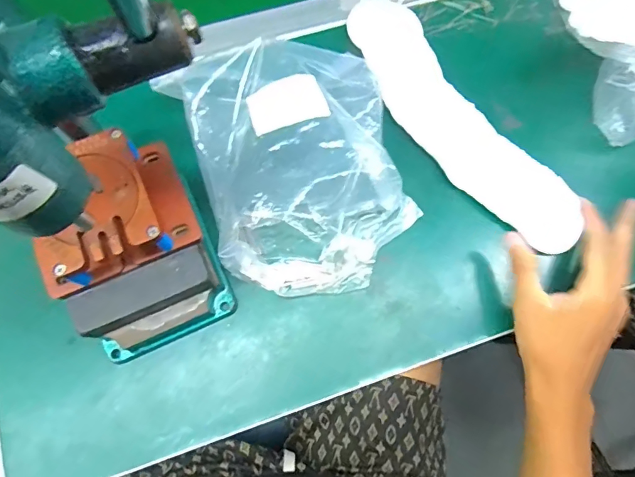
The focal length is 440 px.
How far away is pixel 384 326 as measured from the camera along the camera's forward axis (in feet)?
1.230

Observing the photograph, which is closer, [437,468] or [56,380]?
[56,380]

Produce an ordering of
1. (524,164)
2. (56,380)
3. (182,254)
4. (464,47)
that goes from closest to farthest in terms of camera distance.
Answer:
(182,254), (56,380), (524,164), (464,47)

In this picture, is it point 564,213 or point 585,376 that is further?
point 564,213

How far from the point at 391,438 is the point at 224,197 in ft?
1.065

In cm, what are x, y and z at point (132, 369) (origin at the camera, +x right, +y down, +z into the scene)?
(-15.2, 10.8, 36.0)

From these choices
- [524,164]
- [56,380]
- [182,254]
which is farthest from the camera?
[524,164]

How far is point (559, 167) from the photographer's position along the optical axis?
0.440 m

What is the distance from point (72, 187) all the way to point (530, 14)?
478mm

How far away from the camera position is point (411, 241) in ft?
1.288

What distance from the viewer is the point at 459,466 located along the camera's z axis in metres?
0.723

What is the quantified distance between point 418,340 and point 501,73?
292mm

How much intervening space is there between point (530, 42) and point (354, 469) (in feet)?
1.629

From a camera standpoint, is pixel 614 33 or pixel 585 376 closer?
pixel 585 376

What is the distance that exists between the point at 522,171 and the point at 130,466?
1.366 ft

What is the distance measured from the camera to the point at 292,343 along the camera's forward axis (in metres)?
0.371

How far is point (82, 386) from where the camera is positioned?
0.361 metres

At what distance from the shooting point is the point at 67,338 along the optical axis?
0.370 metres

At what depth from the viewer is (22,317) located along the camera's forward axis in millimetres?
373

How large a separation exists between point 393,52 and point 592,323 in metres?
0.300

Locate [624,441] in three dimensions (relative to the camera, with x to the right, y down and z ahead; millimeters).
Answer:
(731, 483, 1043)

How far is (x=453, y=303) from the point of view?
38.6 centimetres

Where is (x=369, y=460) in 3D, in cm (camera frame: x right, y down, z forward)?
(5.8, 24.4, 48.3)
